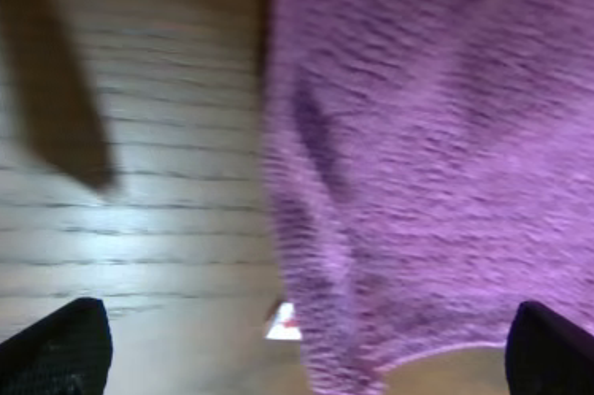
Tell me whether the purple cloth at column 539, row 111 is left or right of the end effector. right
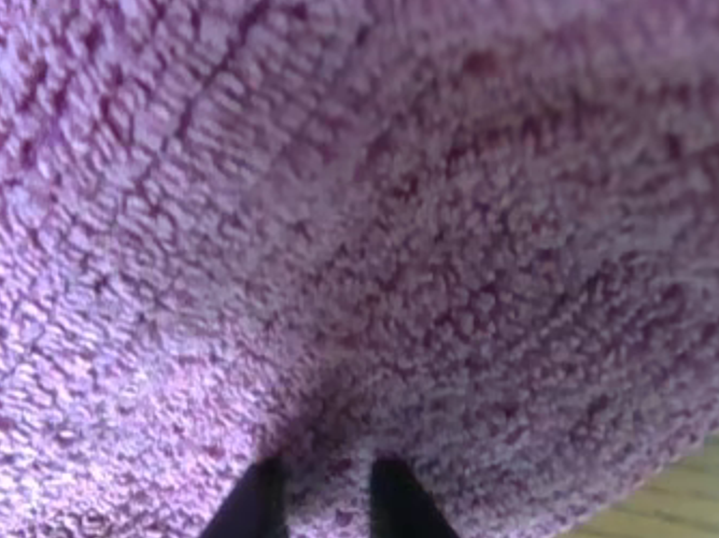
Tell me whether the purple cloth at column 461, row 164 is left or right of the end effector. right
